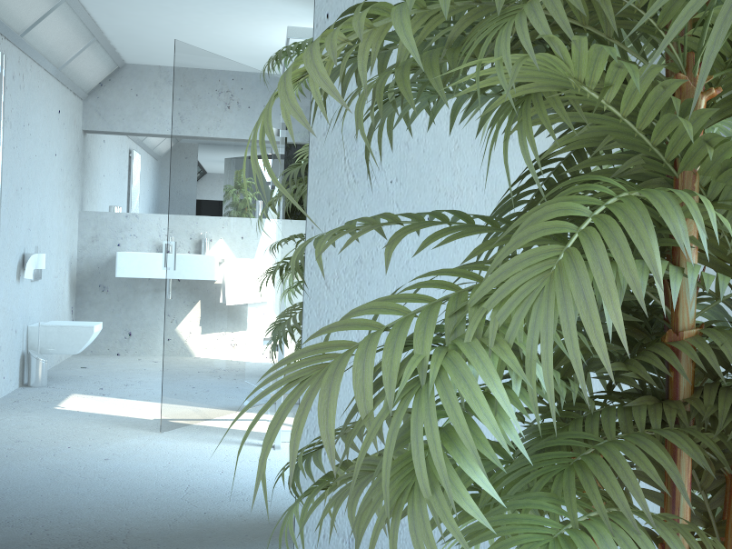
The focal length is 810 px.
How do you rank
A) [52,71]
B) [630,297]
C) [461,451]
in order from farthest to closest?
[52,71]
[630,297]
[461,451]

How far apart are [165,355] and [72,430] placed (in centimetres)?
26

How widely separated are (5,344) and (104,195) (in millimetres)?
394

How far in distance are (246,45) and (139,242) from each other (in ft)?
1.68

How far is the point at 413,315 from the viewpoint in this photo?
70 centimetres

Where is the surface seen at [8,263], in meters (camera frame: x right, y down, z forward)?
(-0.79, -0.03, 1.80)

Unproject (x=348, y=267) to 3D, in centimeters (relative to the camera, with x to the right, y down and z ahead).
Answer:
(-4, -2, 189)

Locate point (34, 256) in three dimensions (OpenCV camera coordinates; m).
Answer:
(-0.74, -0.04, 1.81)

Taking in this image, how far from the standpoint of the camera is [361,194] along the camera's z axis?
1.88 meters

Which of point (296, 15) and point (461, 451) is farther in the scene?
point (296, 15)

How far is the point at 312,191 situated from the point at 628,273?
130 cm

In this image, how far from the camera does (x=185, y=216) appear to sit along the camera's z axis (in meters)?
1.85

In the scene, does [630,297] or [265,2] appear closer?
[630,297]

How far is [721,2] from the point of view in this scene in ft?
2.64

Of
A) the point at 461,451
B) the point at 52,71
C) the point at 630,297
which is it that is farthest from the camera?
the point at 52,71

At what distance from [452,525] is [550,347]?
15cm

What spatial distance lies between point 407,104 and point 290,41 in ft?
2.84

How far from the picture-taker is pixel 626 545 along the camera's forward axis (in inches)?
25.0

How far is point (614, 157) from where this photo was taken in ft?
2.70

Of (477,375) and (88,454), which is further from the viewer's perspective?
(88,454)

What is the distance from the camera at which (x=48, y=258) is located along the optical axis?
1813mm

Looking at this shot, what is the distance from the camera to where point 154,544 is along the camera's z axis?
6.13ft

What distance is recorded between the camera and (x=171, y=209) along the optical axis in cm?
184
